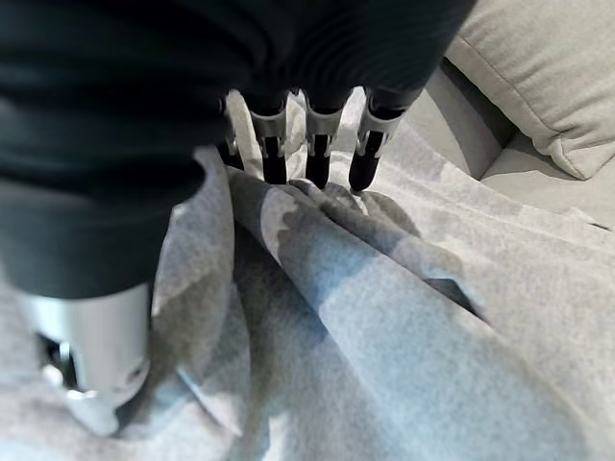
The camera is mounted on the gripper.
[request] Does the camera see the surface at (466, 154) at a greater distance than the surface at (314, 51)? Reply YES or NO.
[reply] YES
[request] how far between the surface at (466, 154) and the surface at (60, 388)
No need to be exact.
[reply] The estimated distance from the surface at (60, 388) to the surface at (466, 154) is 19 in.
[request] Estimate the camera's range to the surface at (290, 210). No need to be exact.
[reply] Relative to the camera, the surface at (290, 210) sits at a depth of 5 in.
